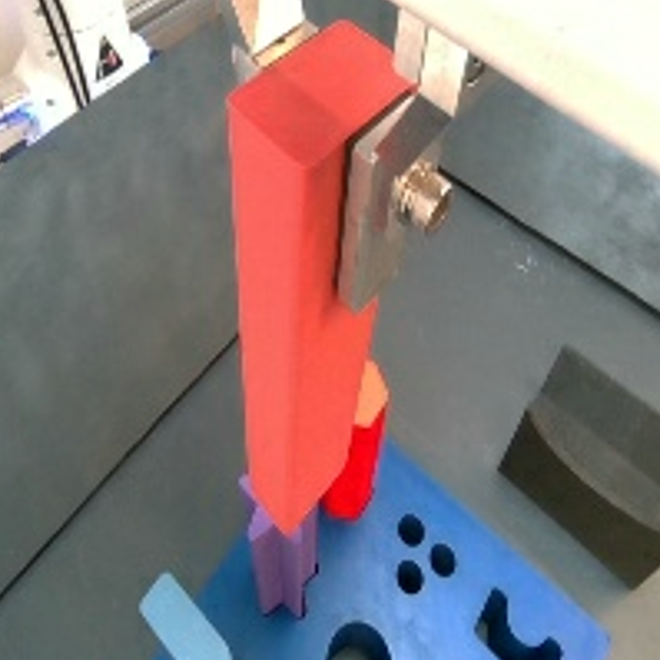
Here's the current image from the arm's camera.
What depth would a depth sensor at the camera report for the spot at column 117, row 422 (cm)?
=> Around 44.5 centimetres.
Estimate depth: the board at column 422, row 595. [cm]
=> Around 36.2 centimetres.
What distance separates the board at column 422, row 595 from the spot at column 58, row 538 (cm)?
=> Around 29.8 centimetres.
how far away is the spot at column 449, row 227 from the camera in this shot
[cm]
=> Around 61.7 centimetres.
